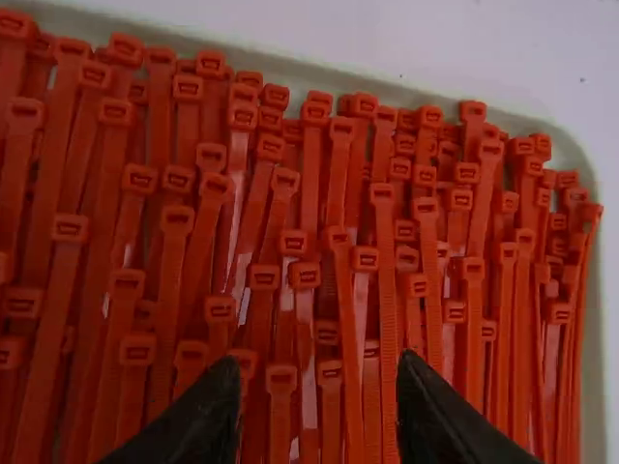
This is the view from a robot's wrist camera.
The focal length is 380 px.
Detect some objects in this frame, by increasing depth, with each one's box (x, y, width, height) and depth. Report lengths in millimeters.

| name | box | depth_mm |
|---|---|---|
| red zip tie | [114, 332, 43, 116] | 103 |
| red zip tie | [13, 215, 75, 248] | 104 |
| red zip tie | [0, 98, 44, 183] | 105 |
| red zip tie | [88, 269, 57, 193] | 107 |
| red zip tie | [58, 60, 54, 154] | 108 |
| red zip tie | [173, 340, 37, 60] | 110 |
| red zip tie | [21, 32, 35, 69] | 110 |
| red zip tie | [21, 38, 69, 249] | 111 |
| red zip tie | [147, 206, 47, 215] | 113 |
| red zip tie | [266, 363, 32, 101] | 115 |
| red zip tie | [172, 74, 31, 93] | 118 |
| red zip tie | [288, 262, 33, 202] | 120 |
| red zip tie | [316, 360, 26, 104] | 121 |
| red zip tie | [412, 197, 31, 176] | 135 |
| red zip tie | [369, 183, 30, 279] | 135 |
| white plastic tray | [8, 0, 598, 464] | 135 |
| red zip tie | [371, 105, 27, 78] | 141 |
| red zip tie | [510, 228, 25, 221] | 143 |
| red zip tie | [467, 139, 37, 118] | 145 |

